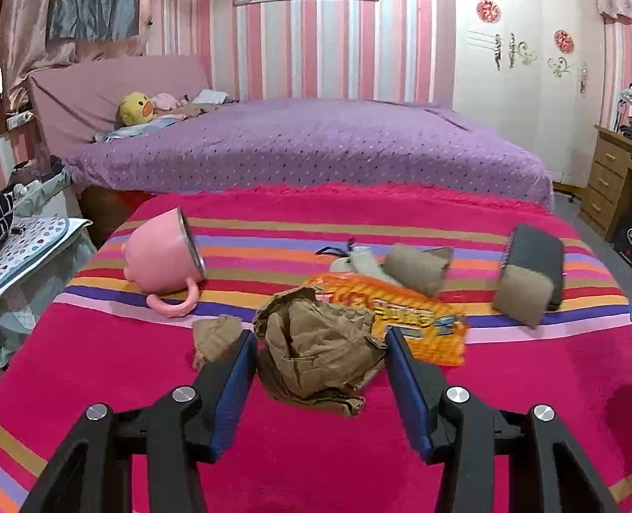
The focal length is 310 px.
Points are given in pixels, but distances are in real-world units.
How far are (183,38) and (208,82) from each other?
567mm

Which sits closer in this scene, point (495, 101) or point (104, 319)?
point (104, 319)

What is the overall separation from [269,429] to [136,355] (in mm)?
130

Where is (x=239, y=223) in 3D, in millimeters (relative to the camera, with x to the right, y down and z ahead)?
(-97, -43, 381)

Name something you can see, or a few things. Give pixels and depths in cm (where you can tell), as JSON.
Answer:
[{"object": "striped bedspread", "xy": [319, 491], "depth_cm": 13.7}, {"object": "crumpled brown paper wad", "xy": [315, 350], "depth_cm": 10.4}, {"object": "orange snack wrapper", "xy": [399, 320]}, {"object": "pink mug", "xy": [163, 256], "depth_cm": 25.0}, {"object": "smaller brown paper scrap", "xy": [215, 342], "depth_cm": 18.9}]

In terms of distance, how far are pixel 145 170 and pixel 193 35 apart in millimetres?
2313

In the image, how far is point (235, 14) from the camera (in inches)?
84.92

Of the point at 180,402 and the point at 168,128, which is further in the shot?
the point at 168,128

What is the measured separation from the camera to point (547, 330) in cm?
22.7

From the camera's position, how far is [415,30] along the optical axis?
2.109m

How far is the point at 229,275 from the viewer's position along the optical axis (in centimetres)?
30.6

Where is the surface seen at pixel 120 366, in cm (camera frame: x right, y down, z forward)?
(-16.2, 9.0, 20.4)

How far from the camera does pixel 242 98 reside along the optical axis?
2661 millimetres

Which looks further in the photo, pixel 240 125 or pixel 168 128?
pixel 168 128

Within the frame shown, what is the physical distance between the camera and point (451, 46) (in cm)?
179.2

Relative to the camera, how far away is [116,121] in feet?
4.764

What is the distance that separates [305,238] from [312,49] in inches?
107.43

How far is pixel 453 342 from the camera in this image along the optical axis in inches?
8.59
